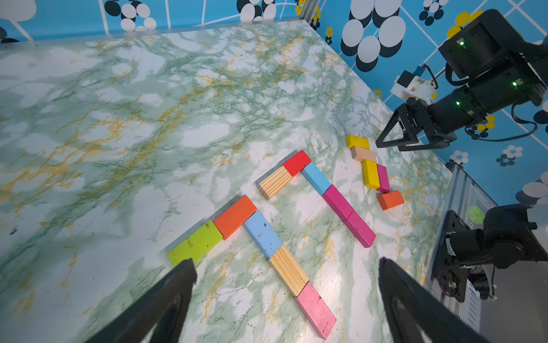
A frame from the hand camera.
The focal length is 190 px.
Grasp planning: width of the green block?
30 millimeters
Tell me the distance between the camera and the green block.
245 millimeters
